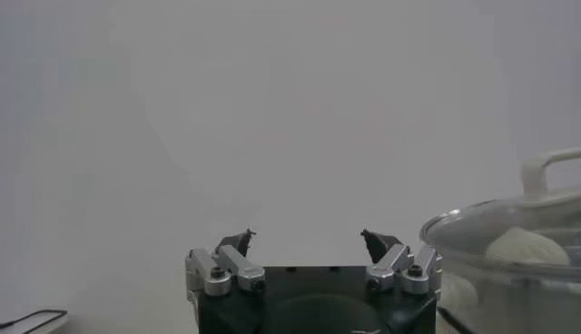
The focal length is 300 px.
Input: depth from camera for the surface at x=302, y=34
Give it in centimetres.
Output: Depth: 54.7 centimetres.
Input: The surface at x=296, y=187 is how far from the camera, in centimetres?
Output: Roughly 56.9 centimetres.
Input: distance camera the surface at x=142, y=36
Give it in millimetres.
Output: 515 millimetres.
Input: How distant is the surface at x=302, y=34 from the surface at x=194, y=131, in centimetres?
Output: They're about 26.5 centimetres apart.
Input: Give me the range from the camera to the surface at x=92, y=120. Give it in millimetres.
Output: Looks like 522 millimetres.
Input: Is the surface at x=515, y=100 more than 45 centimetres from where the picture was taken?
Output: yep
